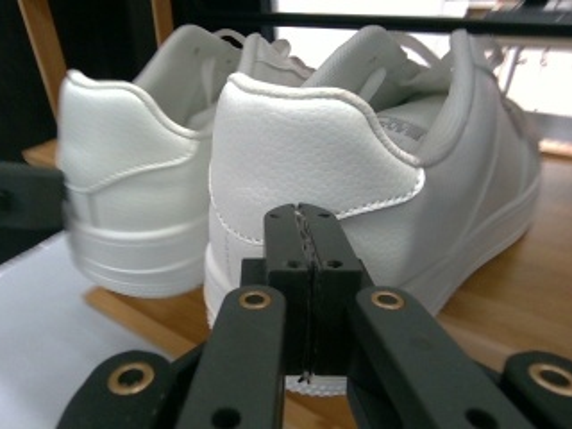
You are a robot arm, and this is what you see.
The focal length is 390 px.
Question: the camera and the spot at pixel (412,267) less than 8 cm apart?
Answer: no

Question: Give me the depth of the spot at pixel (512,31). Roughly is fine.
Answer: 102 cm

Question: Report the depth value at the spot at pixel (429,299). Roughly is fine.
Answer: 17 cm

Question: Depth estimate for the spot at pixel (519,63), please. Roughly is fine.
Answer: 166 cm

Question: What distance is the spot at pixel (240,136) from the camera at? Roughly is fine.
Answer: 12 cm

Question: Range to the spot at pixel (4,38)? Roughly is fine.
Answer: 100 cm

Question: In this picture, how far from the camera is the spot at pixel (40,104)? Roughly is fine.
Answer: 112 cm

